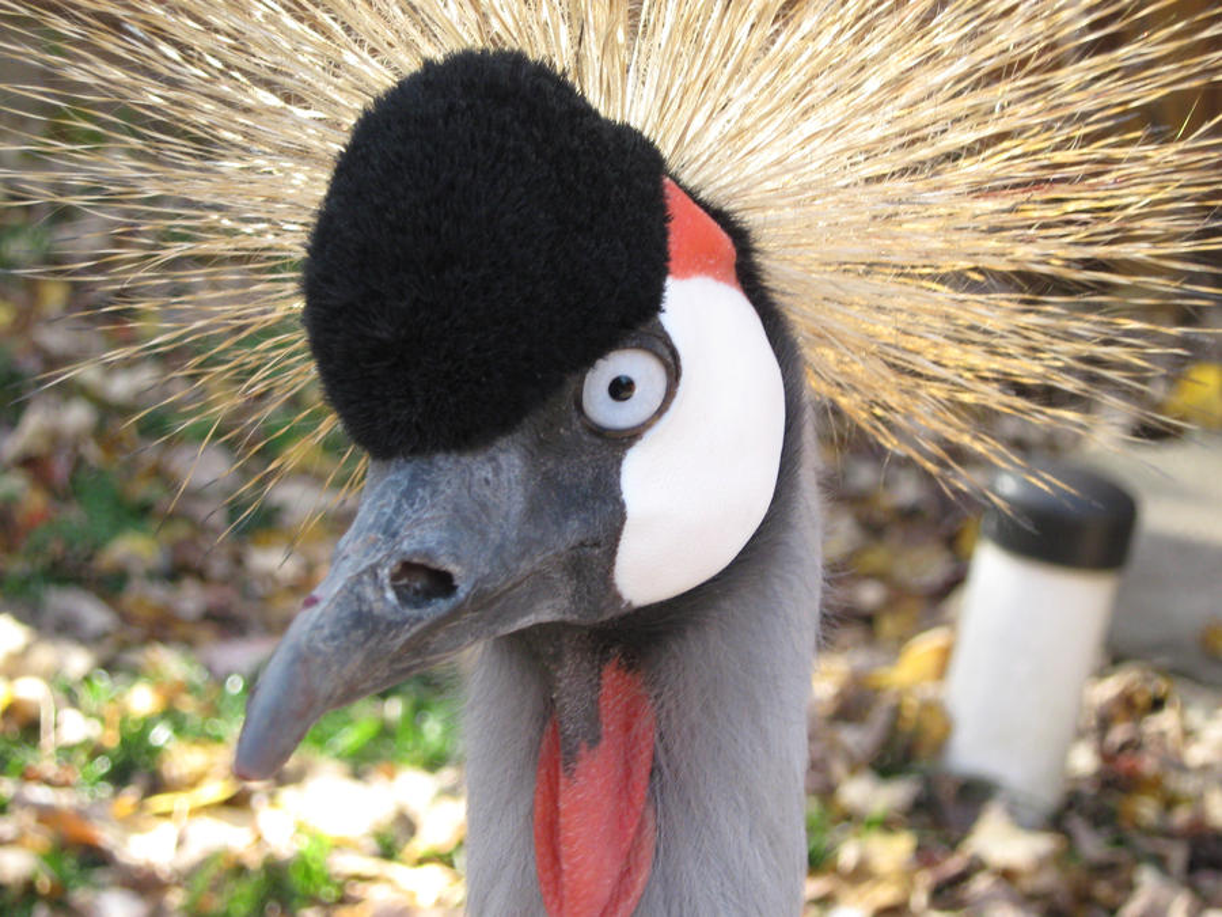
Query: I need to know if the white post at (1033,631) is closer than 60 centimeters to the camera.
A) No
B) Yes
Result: A
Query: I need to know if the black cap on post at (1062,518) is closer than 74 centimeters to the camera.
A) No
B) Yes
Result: A
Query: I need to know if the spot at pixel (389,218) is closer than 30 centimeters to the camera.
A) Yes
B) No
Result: B
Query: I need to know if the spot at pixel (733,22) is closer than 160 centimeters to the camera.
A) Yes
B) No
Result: A
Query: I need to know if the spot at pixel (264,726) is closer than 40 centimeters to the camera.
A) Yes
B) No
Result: B
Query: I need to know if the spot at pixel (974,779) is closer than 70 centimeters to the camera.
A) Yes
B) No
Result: B
